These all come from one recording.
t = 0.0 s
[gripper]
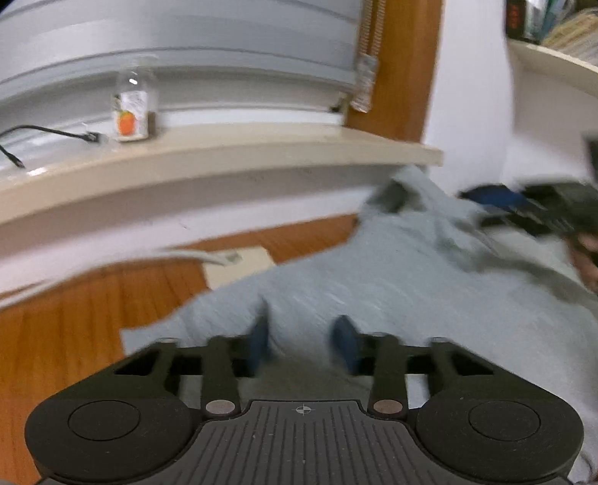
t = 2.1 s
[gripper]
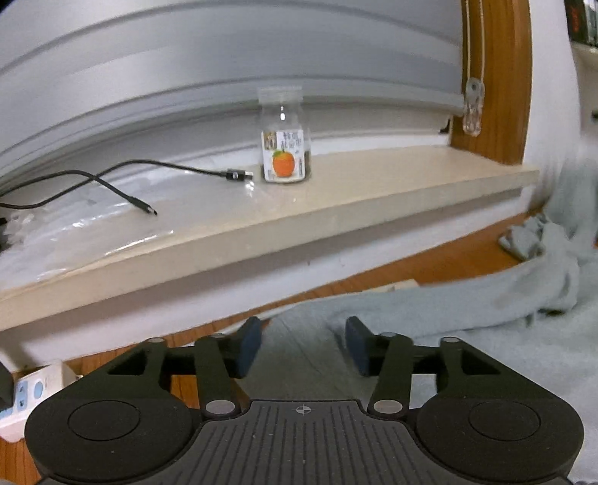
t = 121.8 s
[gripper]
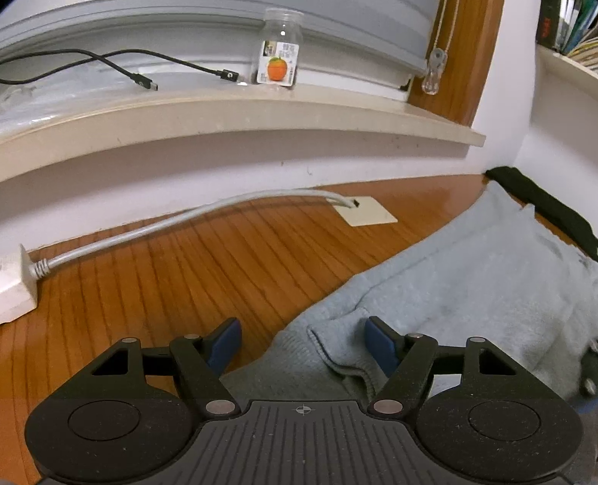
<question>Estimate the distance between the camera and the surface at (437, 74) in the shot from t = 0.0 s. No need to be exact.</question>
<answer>0.38 m</answer>
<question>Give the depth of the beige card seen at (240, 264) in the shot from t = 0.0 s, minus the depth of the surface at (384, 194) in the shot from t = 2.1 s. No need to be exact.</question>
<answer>0.04 m</answer>
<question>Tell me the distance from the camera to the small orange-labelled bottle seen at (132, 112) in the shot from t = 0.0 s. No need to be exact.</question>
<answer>0.20 m</answer>
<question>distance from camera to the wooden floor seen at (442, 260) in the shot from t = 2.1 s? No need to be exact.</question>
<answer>0.33 m</answer>
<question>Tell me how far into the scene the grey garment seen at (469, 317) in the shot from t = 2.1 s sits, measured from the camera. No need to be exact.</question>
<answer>0.23 m</answer>
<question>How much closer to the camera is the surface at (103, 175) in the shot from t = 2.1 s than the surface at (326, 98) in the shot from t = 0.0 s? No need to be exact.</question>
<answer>0.19 m</answer>
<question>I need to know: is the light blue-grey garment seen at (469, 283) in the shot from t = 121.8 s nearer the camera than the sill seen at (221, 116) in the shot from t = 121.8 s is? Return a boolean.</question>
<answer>False</answer>
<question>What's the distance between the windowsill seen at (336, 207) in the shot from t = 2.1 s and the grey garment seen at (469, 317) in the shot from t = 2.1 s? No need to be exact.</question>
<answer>0.16 m</answer>
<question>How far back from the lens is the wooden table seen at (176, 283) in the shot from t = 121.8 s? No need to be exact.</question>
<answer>0.18 m</answer>
